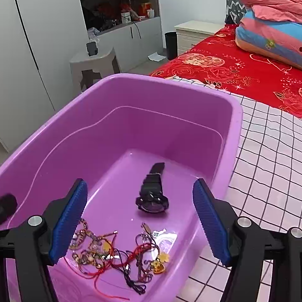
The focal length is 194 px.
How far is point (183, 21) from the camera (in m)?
1.836
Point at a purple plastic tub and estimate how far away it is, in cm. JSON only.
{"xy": [170, 89], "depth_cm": 31.1}
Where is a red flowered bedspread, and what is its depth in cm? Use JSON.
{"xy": [280, 80], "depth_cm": 65.4}
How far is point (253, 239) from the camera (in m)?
0.062
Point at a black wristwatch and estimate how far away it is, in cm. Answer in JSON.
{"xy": [152, 197], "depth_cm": 29.7}
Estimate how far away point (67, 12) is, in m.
1.167
